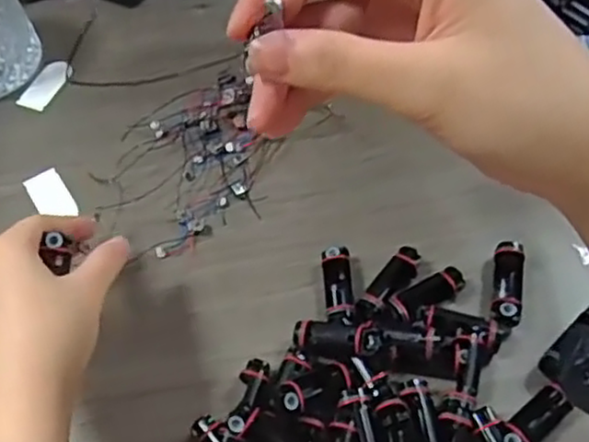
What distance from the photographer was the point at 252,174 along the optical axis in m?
0.466

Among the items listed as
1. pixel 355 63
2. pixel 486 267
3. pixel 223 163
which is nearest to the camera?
pixel 355 63

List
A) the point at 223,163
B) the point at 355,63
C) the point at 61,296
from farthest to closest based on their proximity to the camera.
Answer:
the point at 223,163, the point at 61,296, the point at 355,63

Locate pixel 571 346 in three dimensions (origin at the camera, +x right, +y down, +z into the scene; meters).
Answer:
(0.103, 0.047, 0.265)

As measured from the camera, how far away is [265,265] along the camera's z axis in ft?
1.418

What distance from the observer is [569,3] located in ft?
1.749

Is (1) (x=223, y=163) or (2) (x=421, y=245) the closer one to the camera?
(2) (x=421, y=245)

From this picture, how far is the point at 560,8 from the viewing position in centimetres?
53.9

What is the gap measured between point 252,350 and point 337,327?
0.164 ft

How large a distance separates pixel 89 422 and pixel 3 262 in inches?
4.16

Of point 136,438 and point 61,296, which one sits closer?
point 61,296

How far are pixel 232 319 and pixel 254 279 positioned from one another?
31 mm

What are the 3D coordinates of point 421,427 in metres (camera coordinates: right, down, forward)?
(0.065, 0.106, 0.359)

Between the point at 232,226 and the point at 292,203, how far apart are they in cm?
4.1

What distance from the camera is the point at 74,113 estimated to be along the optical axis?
51.1 cm

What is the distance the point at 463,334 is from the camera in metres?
0.392

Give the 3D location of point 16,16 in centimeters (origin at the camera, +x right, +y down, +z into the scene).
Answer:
(-19.7, -14.5, 49.4)

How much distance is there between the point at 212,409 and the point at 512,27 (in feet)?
0.837

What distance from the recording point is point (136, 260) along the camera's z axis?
433 millimetres

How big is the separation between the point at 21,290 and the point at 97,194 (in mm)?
157

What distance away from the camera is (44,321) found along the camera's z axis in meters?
0.304

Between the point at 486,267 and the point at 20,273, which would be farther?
the point at 486,267

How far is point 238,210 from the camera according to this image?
1.489 ft
